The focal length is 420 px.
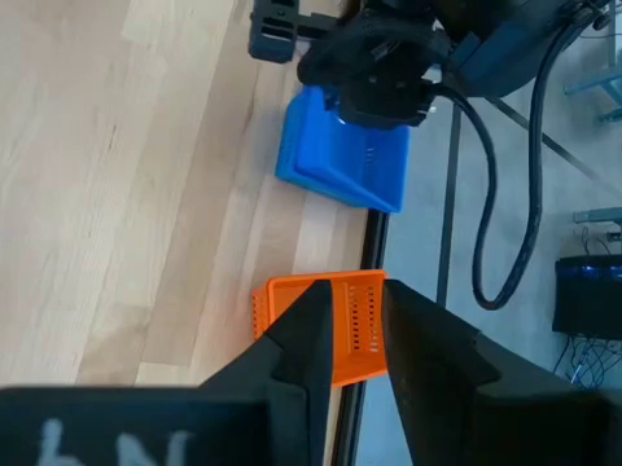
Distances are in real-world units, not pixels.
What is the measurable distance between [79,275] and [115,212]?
0.202 feet

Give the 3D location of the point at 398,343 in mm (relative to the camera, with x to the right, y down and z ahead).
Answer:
(19, 24, 90)

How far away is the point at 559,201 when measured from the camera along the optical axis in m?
2.65

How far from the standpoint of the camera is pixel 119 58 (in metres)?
0.39

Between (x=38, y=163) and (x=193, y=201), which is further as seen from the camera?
(x=193, y=201)

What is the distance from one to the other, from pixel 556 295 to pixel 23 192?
281.4 centimetres

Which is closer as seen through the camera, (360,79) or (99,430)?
(99,430)

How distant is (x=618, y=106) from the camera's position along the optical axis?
3249 mm

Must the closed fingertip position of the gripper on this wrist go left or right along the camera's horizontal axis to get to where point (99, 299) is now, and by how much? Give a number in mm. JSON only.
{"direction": "left", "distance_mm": 194}

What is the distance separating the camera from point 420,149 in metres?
1.91

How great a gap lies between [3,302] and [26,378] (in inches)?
2.48

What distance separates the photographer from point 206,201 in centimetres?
42.8

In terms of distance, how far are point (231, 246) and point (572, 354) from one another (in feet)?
9.00

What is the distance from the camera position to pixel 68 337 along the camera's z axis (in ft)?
1.14

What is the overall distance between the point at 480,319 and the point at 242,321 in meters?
1.90

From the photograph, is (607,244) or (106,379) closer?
(106,379)

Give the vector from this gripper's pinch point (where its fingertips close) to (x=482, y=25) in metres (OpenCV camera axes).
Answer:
(0.080, -0.128, 0.112)

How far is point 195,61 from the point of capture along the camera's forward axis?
0.43 m

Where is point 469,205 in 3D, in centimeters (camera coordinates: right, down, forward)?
(79.4, -14.0, 211.2)

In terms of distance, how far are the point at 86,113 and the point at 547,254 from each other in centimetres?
268.3

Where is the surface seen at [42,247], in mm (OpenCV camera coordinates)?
(-219, 12, 342)

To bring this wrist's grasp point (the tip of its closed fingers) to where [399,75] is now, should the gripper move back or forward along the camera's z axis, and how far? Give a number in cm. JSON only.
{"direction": "forward", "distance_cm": 17.3}

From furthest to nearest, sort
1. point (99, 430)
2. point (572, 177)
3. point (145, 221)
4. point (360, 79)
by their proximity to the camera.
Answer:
point (572, 177)
point (145, 221)
point (360, 79)
point (99, 430)

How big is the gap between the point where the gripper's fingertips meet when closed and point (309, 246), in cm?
39.0

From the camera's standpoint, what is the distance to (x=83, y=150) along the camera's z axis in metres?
0.36

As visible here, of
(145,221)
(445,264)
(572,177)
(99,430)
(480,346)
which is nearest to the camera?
(99,430)

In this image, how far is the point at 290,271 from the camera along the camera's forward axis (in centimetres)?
48.2
